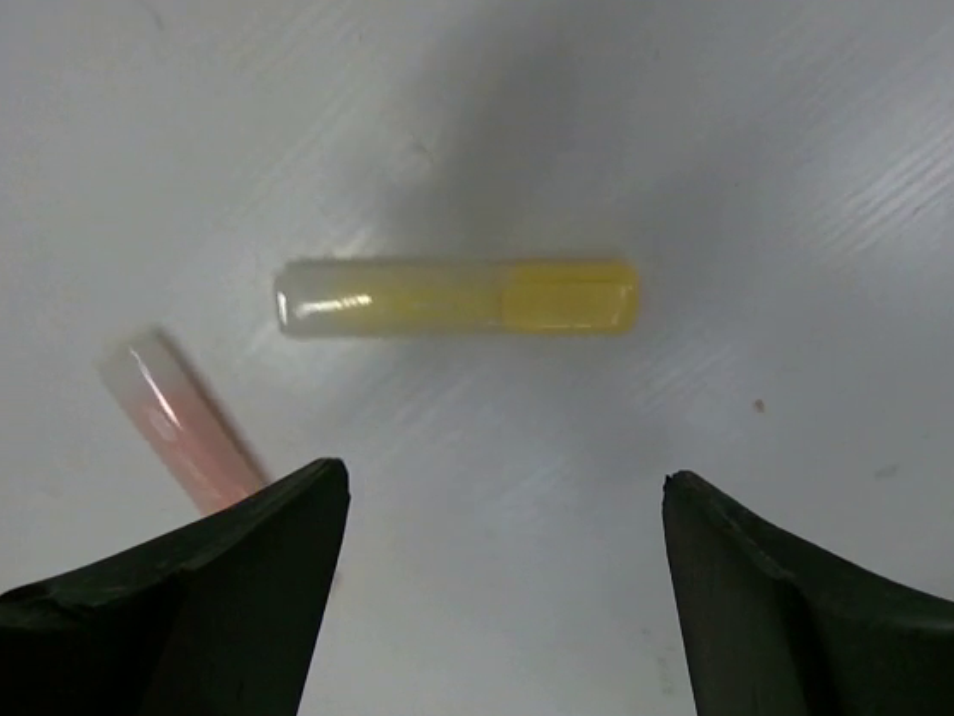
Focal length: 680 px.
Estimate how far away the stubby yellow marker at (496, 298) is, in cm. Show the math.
Real size ≈ 12.1 cm
Opposite edges: (274, 298), (637, 298)
Size in pixels = 637 − 274 = 363 px
Depth = focal length × real size ÷ size in pixels = 680 × 12.1 ÷ 363 = 22.7 cm
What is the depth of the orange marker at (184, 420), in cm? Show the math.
Real size ≈ 2.7 cm
Opposite edges: (151, 445), (213, 401)
Size in pixels = √((213 − 151)² + (445 − 401)²) = 76 px
Depth = focal length × real size ÷ size in pixels = 680 × 2.7 ÷ 76 = 24.2 cm
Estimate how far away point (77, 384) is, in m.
0.231
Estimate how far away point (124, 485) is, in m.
0.246
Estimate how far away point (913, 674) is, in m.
0.053
